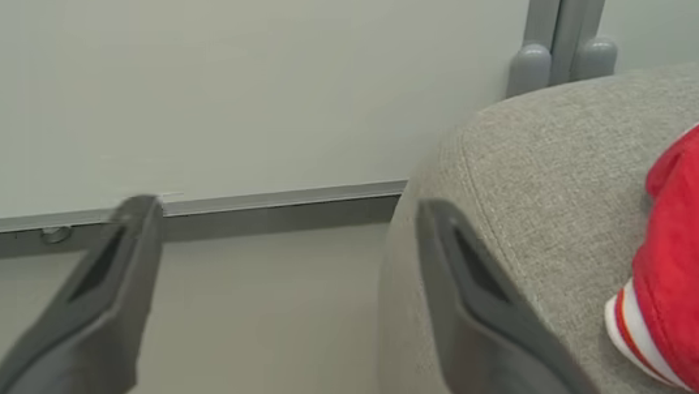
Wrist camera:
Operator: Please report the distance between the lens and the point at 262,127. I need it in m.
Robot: 0.670 meters
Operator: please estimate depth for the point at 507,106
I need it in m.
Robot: 0.400 meters
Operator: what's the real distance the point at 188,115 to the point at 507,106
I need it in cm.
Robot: 36.2 centimeters
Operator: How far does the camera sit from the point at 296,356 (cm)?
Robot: 64.7 centimeters
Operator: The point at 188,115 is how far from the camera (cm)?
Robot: 64.7 centimeters
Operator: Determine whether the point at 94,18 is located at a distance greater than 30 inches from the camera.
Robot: no
